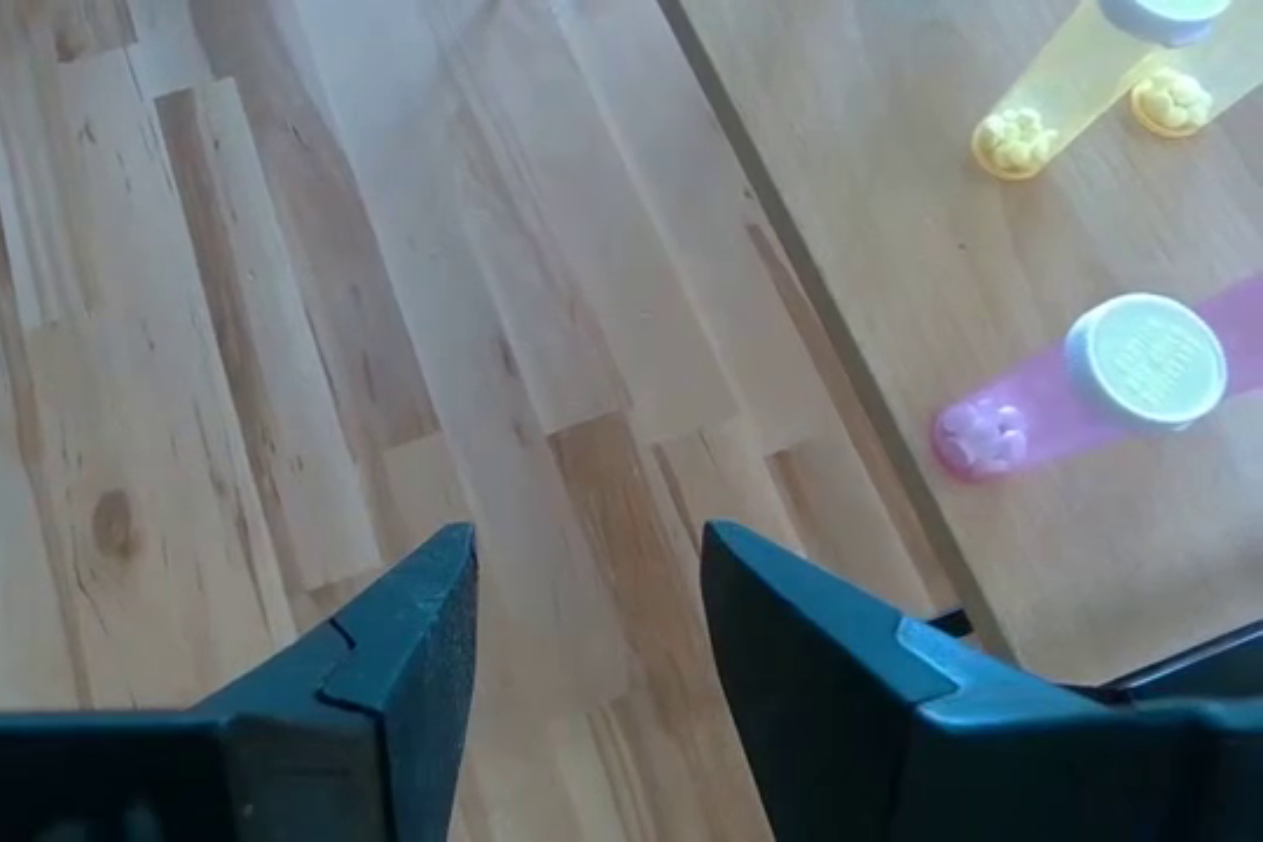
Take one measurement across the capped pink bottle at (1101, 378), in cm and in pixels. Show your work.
Physical size ≈ 2.5 cm
Endpoints: (1085, 314), (1117, 439)
Size in pixels = sqrt((1117 - 1085)^2 + (439 - 314)^2) = 129 px
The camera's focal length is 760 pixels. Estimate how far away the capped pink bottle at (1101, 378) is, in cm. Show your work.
Depth = focal length * physical size / size in pixels = 760 * 2.5 / 129 = 14.7 cm
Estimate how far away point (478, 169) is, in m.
0.393
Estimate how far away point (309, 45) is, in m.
0.413
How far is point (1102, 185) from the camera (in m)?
0.229
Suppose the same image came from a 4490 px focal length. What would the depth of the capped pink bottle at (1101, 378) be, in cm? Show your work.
Depth = focal length * physical size / size in pixels = 4490 * 2.5 / 129 = 87.0 cm
